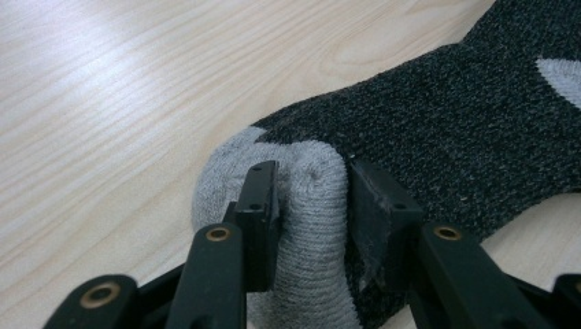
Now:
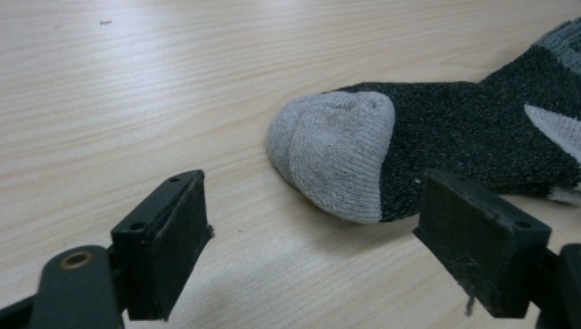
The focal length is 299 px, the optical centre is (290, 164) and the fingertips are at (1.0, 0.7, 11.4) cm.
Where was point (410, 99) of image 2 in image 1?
[371, 115]
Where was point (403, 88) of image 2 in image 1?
[358, 100]
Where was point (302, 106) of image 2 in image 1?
[225, 168]
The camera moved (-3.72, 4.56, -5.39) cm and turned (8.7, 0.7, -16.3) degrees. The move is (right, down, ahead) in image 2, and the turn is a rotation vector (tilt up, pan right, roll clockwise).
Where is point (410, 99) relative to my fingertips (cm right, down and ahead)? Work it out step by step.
Match in image 1: (371, 115)
Lens distortion: small
With the camera's turn undone = (371, 115) rotated by (-8.7, -0.7, 16.3) degrees = (371, 184)
Disparity in y = 184 - 99 = 85 px
Pixels from centre = 184 - 164 = 20 px
Depth = (focal length * move down - pixels from centre * move ahead) / disparity = (299 * 4.56 - 20 * (-5.39)) / 85 = (1363.44 - (-107.8)) / 85 = 1471.24 / 85 = 17.3 cm
Right of the camera = (x - centre x) * depth / focal length = (410 - 290) * 17.3 / 299 = 6.9 cm
Down from the camera = (y - centre y) * depth / focal length = (99 - 164) * 17.3 / 299 = -3.8 cm
From the fingertips = (right, down, depth) - fingertips = (6.9, -3.8, 17.3) - (1.0, 0.7, 11.4) = (5.9, -4.5, 5.9) cm
Between the fingers? no
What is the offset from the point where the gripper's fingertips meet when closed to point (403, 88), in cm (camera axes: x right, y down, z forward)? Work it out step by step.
Match in image 1: (358, 100)
Lens distortion: small
With the camera's turn undone = (358, 100) rotated by (-8.7, -0.7, 16.3) degrees = (362, 166)
Disparity in y = 166 - 88 = 78 px
Pixels from centre = 166 - 164 = 2 px
Depth = (focal length * move down - pixels from centre * move ahead) / disparity = (299 * 4.56 - 2 * (-5.39)) / 78 = (1363.44 - (-10.78)) / 78 = 1374.22 / 78 = 17.6 cm
Right of the camera = (x - centre x) * depth / focal length = (403 - 290) * 17.6 / 299 = 6.7 cm
Down from the camera = (y - centre y) * depth / focal length = (88 - 164) * 17.6 / 299 = -4.5 cm
From the fingertips = (right, down, depth) - fingertips = (6.7, -4.5, 17.6) - (1.0, 0.7, 11.4) = (5.7, -5.2, 6.2) cm
Between the fingers? no
